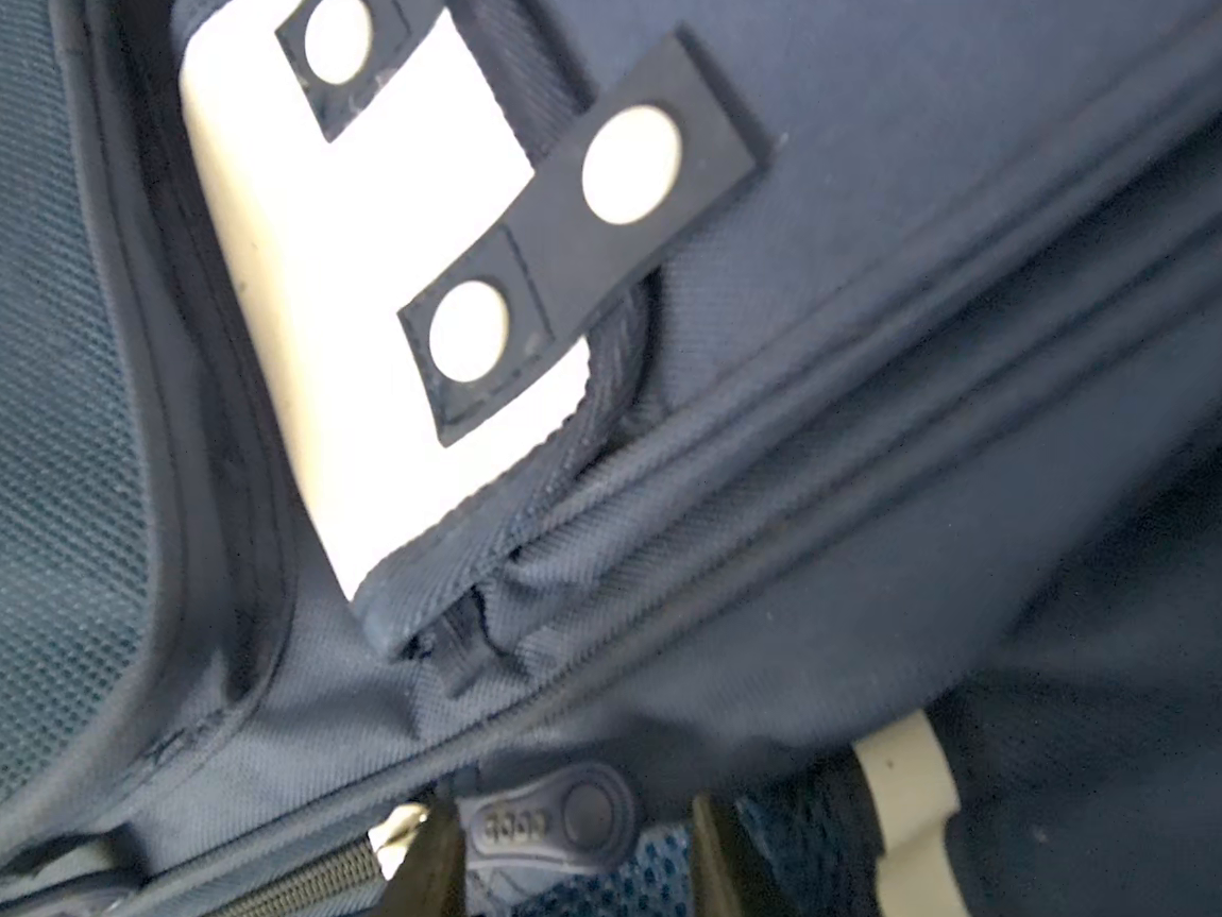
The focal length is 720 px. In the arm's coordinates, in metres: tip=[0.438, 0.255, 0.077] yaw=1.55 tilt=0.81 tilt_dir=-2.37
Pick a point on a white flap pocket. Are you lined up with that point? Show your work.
White flap pocket: pixel (370, 250)
Where the gripper would land if lowered straight down: (607, 817)
Error right in the picture: about -0.039 m
Error up in the picture: about 0.078 m
Picture right, in the arm's axes = (cos(yaw), sin(yaw)) = (cos(1.55), sin(1.55)) = (0.021, 1.000)
Picture up, in the arm's axes = (-sin(yaw), cos(yaw)) = (-1.000, 0.021)
Move = error right * picture right + error up * picture up = -0.039 * (0.021, 1.000) + 0.078 * (-1.000, 0.021) = (-0.079, -0.037) m
New position = tip + move = (0.438, 0.255) + (-0.079, -0.037) = (0.359, 0.218) m
Distance to move = sqrt((-0.079)^2 + (-0.037)^2) = 0.087 m
Lined up (within 0.02 m)? 0.087 >= 0.02, so no
